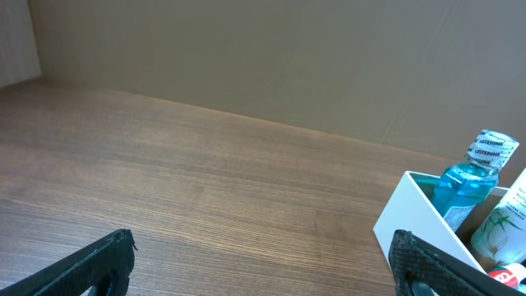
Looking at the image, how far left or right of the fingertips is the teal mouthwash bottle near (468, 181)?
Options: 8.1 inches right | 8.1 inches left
8.1 inches right
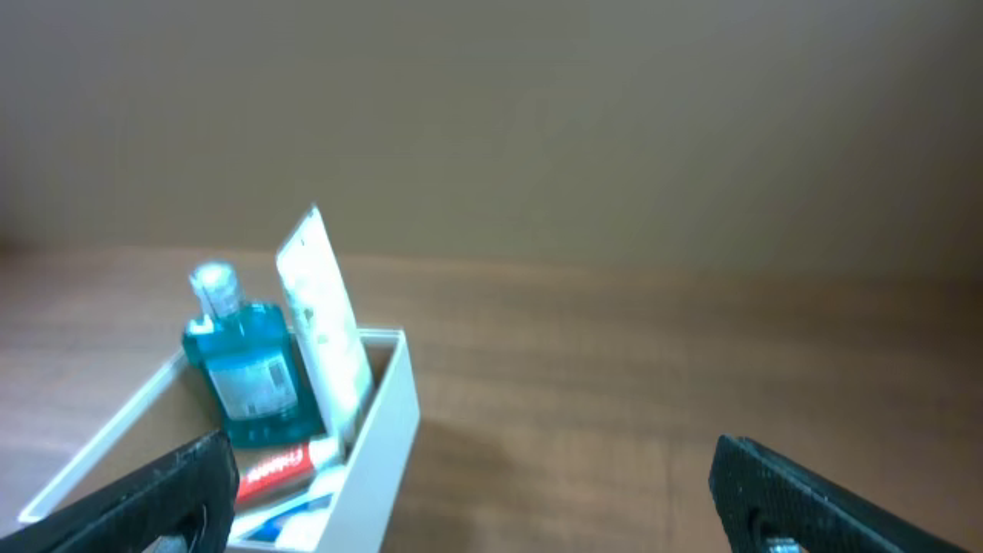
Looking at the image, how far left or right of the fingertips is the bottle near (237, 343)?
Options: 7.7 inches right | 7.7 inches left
7.7 inches left
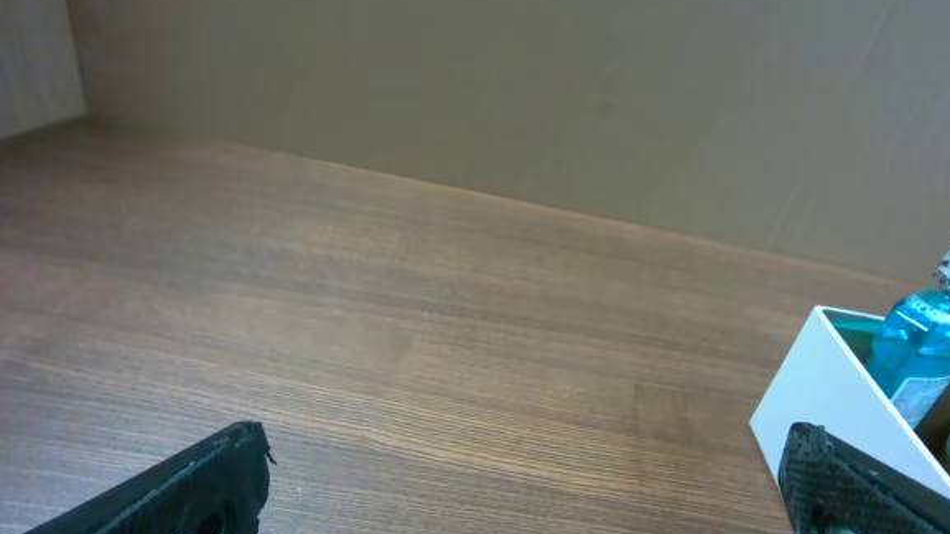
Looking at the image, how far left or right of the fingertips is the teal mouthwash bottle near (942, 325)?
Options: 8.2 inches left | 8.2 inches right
8.2 inches right
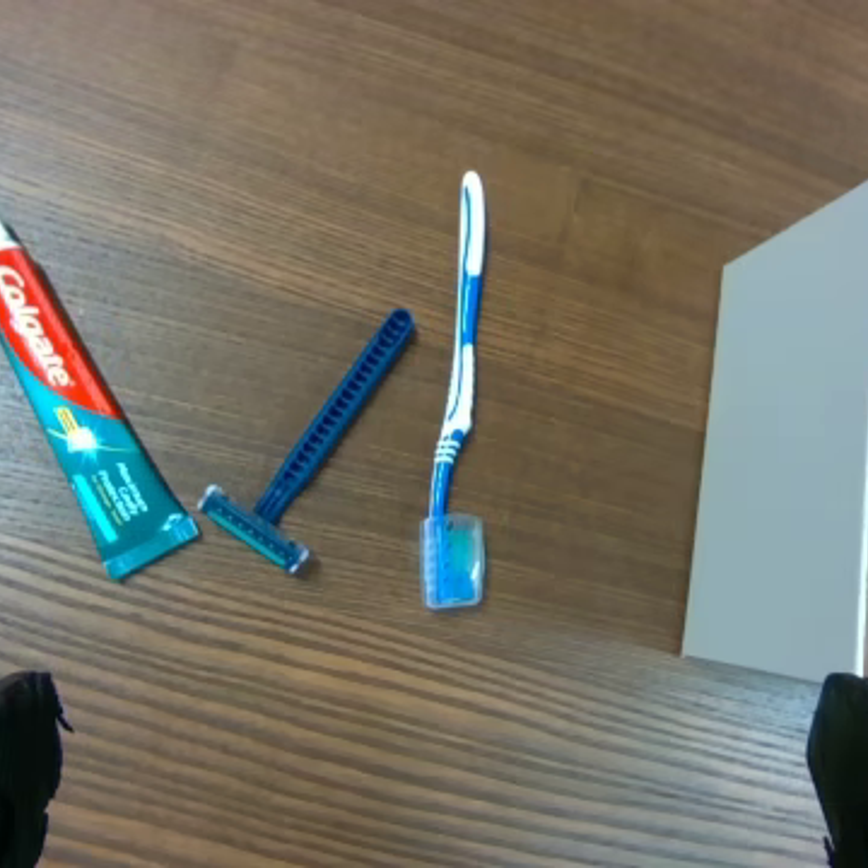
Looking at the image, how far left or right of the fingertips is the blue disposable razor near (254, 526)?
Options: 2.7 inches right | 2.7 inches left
2.7 inches left
